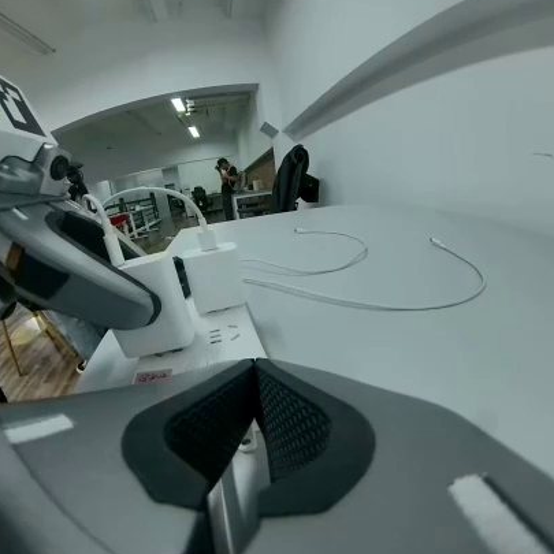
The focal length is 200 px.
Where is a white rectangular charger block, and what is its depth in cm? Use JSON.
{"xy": [212, 272], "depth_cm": 17.5}
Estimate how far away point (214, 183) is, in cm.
541.9
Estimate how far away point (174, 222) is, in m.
5.532
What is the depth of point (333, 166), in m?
1.741
